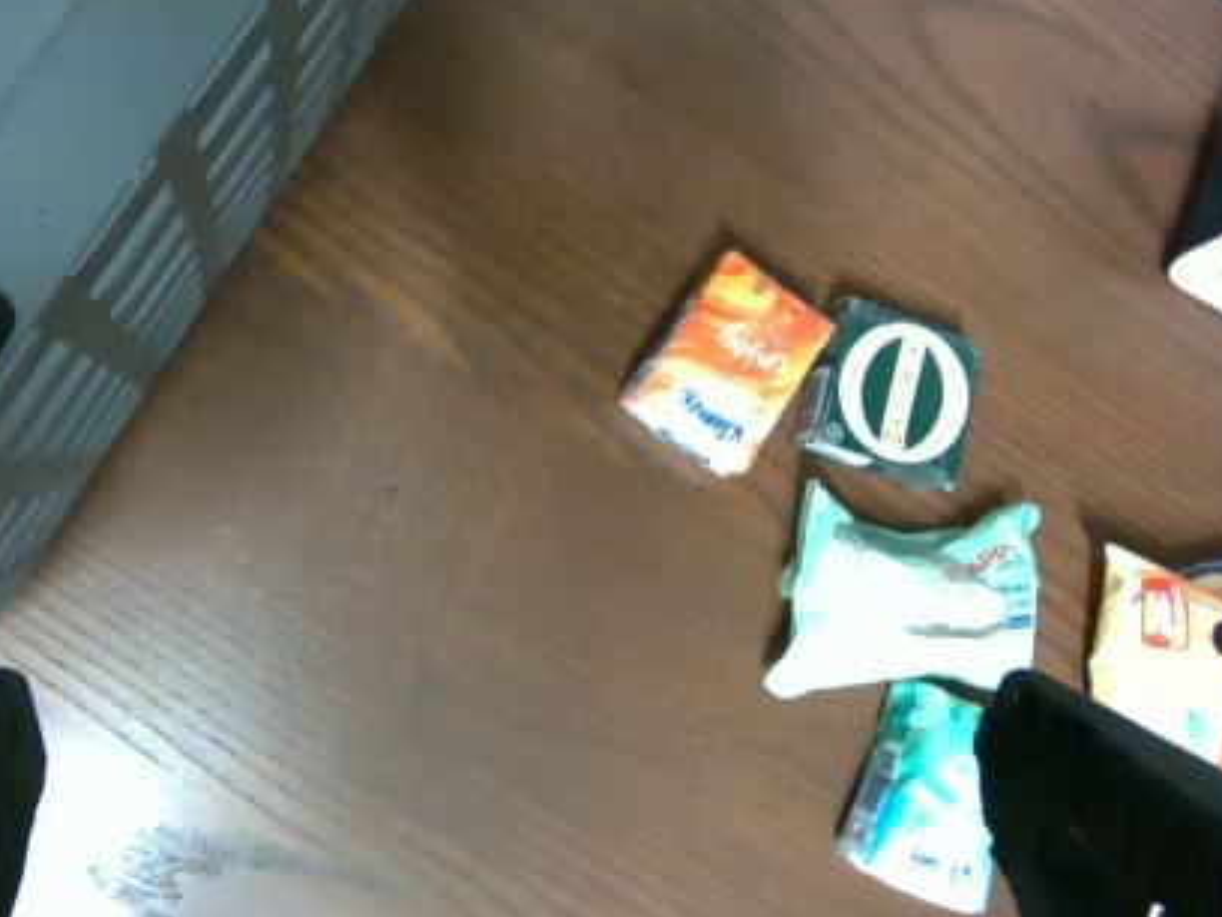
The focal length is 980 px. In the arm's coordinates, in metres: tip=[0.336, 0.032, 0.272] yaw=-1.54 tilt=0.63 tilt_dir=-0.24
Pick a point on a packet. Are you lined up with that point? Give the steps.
Packet: at (917, 603)
Going straight down, the gripper lands at: (357, 584)
Error right in the picture ≈ 0.208 m
Error up in the picture ≈ -0.006 m
Picture right, in the arm's axes = (cos(yaw), sin(yaw)) = (cos(-1.54), sin(-1.54)) = (0.031, -1.000)
Picture up, in the arm's axes = (-sin(yaw), cos(yaw)) = (1.000, 0.031)
Move = error right × picture right + error up × picture up = 0.208 × (0.031, -1.000) + (-0.006) × (1.000, 0.031) = (0.000, -0.208) m
Goal = tip + move = (0.336, 0.032) + (0.000, -0.208) = (0.336, -0.176) m
Length of the move = √(0.000² + (-0.208)²) = 0.208 m
Lined up (within 0.02 m)? 0.208 ≥ 0.02, so no
